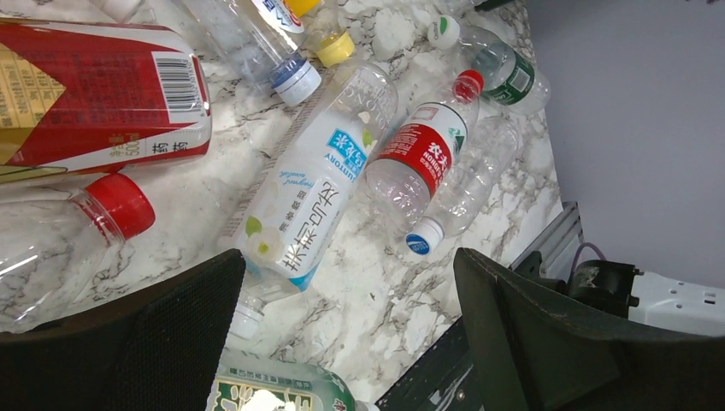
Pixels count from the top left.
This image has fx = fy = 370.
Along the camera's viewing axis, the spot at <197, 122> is 18.0 cm out.
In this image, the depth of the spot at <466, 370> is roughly 44.6 cm.
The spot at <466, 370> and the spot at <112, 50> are 45.3 cm apart.
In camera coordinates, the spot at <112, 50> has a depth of 15.6 cm.
